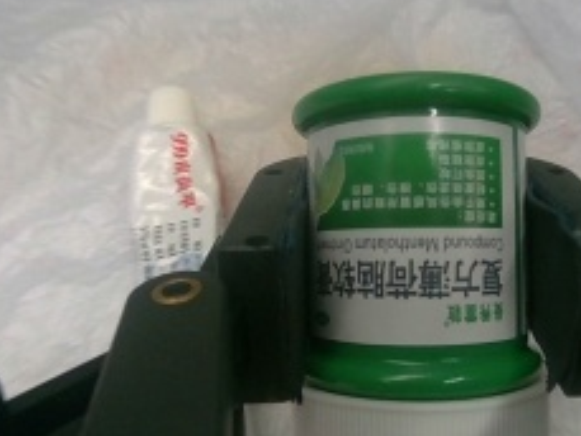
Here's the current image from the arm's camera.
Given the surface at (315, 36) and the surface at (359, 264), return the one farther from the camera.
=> The surface at (315, 36).
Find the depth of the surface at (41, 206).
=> 15.1 cm.
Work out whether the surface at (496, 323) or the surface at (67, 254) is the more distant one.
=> The surface at (67, 254).
